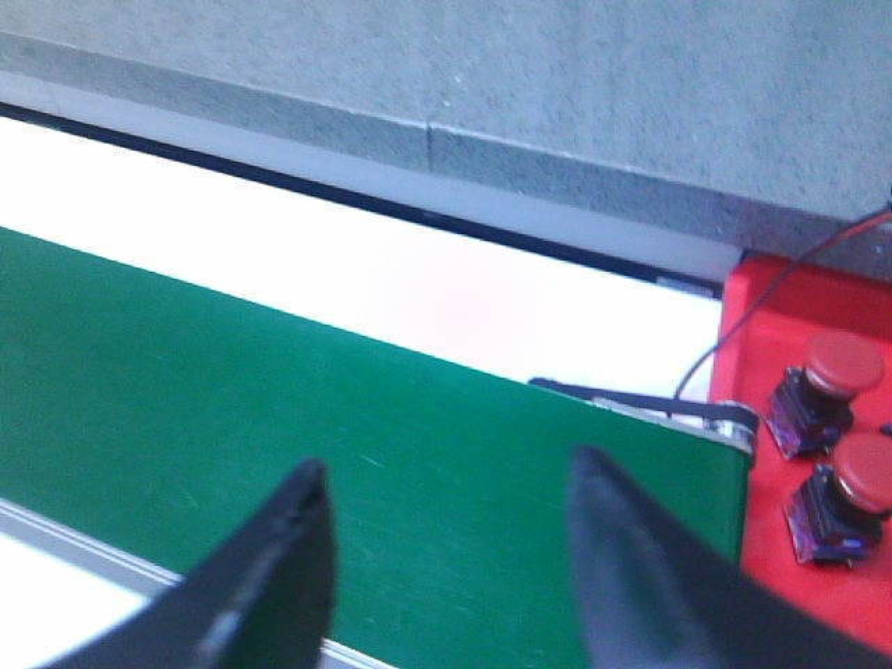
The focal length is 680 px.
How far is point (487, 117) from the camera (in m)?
0.466
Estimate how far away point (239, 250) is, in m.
0.525
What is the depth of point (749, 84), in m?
0.492
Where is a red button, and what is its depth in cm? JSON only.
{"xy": [862, 456], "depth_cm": 31.6}
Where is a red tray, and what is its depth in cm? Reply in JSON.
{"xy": [818, 298], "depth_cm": 44.8}
